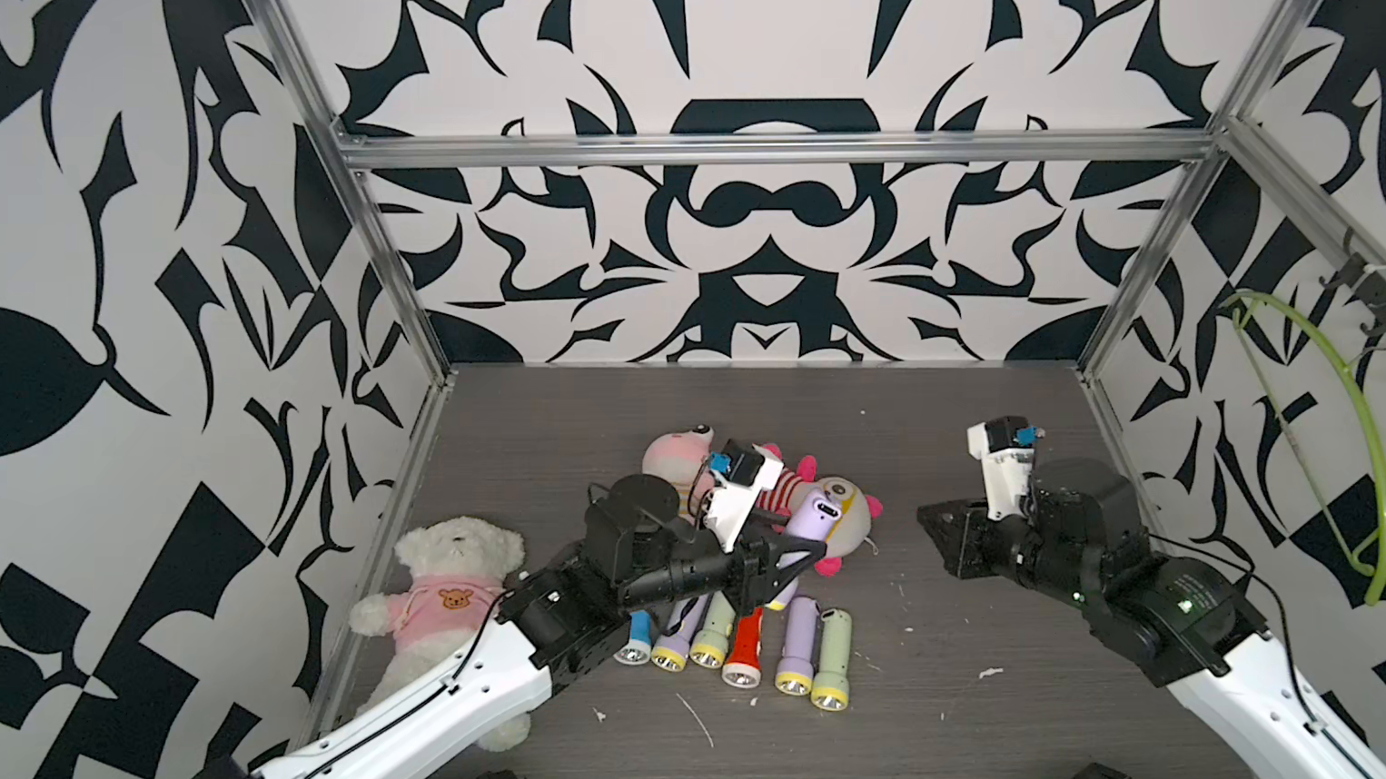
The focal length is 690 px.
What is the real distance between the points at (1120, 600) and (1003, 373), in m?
0.83
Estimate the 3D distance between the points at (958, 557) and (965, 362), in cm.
74.1
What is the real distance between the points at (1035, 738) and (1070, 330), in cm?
71.3
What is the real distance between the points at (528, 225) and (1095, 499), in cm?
88.2
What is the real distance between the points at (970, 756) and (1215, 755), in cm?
39.6
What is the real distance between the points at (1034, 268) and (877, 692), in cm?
71.8
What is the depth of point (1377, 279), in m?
0.70
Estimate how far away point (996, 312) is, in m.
1.19
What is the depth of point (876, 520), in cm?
99.8
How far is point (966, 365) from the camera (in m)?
1.26
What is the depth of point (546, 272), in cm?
112.6
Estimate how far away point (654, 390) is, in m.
1.24
